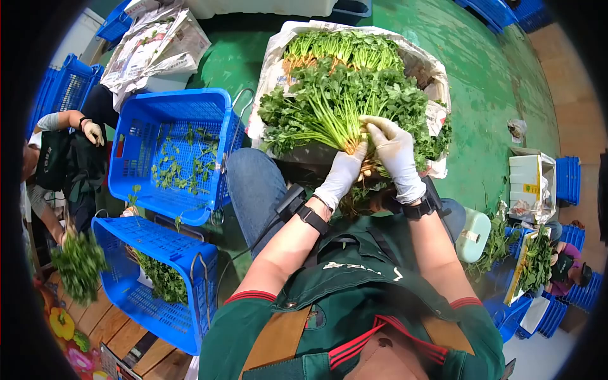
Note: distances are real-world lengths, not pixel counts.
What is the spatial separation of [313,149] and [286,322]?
404 mm

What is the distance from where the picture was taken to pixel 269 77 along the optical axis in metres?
0.443

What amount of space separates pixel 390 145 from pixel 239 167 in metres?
0.273

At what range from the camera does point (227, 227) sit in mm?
824

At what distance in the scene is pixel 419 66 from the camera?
0.513m

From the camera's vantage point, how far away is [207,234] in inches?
29.68

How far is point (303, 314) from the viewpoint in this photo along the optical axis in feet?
0.562

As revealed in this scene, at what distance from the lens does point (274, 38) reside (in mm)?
450

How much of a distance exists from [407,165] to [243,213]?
31.5 centimetres

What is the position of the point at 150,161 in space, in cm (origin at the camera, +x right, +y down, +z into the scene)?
(-89.0, -18.5, 75.0)

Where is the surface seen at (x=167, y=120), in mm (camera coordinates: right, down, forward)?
(-775, -394, 732)

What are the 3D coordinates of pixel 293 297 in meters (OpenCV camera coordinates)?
(-0.027, 0.117, 0.204)

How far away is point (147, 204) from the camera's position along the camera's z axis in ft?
1.887

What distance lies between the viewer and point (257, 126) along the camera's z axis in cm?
47.1

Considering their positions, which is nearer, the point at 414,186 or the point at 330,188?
the point at 414,186

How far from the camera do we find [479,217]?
0.676 metres

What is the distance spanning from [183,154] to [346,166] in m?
0.820

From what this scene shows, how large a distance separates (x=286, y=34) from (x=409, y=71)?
1.570 ft

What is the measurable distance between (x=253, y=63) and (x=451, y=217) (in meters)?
1.026
